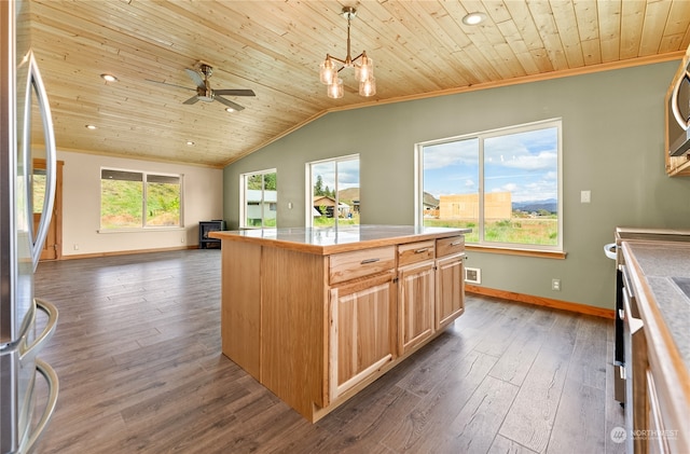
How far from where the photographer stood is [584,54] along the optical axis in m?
2.85

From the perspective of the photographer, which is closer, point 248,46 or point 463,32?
point 463,32

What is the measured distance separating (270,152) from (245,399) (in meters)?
6.05

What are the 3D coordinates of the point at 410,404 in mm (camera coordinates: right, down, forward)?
(360, 982, 1654)

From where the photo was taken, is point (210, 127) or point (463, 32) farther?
point (210, 127)

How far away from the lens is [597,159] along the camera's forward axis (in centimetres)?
304

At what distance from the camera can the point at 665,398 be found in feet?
1.42

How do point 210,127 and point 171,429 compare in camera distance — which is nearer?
point 171,429

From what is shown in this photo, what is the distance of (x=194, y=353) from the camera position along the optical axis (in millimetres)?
2248

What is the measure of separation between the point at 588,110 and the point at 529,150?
63cm

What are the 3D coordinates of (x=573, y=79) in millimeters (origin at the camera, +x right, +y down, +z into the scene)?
(2403, -1556, 3156)

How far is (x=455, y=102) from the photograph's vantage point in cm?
400

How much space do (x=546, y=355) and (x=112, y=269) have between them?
648cm

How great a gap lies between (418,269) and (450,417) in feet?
2.84

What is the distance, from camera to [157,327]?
273cm

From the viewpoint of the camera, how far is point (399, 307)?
6.17ft

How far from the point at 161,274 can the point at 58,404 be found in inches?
144

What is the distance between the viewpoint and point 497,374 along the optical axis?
77.1 inches

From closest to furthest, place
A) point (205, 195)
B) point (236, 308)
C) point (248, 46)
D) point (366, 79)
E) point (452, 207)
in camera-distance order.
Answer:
point (236, 308)
point (366, 79)
point (248, 46)
point (452, 207)
point (205, 195)

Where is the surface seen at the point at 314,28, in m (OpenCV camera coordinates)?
(-0.30, -1.95, 2.94)

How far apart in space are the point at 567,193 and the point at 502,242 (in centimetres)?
87

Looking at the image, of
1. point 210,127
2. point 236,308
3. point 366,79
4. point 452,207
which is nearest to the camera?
point 236,308

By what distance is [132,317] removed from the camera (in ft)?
9.73
